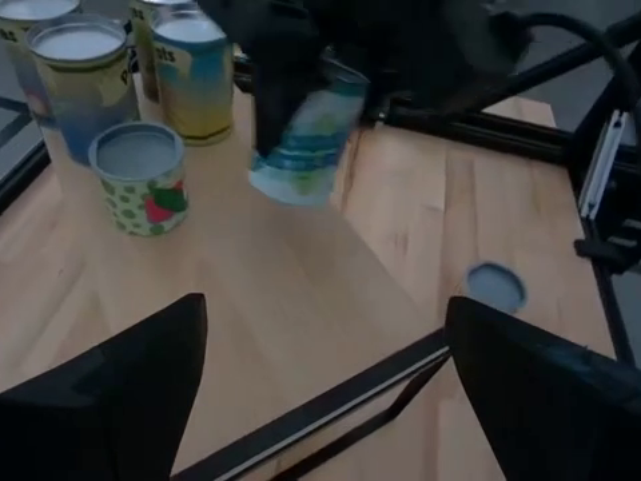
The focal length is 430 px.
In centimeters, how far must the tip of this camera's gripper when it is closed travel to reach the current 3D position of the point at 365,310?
19.6

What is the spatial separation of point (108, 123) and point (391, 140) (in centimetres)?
45.9

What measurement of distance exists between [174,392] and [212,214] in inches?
10.47

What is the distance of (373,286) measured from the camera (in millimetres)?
317

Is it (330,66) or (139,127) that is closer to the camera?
(330,66)

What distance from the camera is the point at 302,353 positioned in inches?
10.71

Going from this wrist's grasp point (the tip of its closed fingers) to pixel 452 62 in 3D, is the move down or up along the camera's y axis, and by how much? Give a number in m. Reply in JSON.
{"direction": "up", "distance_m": 0.100}

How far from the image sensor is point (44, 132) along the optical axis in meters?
0.370

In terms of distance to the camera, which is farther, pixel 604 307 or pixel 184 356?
pixel 604 307

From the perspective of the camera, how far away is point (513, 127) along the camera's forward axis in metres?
0.729

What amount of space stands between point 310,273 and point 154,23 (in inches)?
9.00

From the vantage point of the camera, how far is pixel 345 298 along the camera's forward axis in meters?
0.305

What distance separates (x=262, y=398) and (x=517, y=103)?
771 mm

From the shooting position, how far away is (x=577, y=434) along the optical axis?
0.069 meters

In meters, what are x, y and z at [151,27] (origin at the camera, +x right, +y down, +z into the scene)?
(-0.132, -0.166, 0.329)

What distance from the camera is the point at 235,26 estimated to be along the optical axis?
0.187 metres

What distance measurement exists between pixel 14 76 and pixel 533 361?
264.3 cm

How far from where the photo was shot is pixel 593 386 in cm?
6.6

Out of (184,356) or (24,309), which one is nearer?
(184,356)

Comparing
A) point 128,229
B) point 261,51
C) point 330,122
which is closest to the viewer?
point 261,51

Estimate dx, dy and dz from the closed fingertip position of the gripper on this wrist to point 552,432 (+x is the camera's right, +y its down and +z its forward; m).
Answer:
(0.035, 0.012, -0.036)

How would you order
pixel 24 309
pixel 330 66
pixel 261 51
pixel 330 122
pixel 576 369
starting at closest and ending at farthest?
pixel 576 369
pixel 261 51
pixel 330 66
pixel 330 122
pixel 24 309

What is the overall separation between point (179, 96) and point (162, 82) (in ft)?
0.063

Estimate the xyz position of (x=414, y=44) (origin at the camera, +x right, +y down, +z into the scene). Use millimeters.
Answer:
(44, -93, 208)

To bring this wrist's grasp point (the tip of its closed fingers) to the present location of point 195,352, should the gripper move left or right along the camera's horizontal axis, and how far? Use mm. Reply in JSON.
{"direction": "left", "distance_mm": 32}

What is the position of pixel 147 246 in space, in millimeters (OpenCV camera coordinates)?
(-125, 4, 305)

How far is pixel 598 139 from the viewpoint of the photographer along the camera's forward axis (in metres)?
0.657
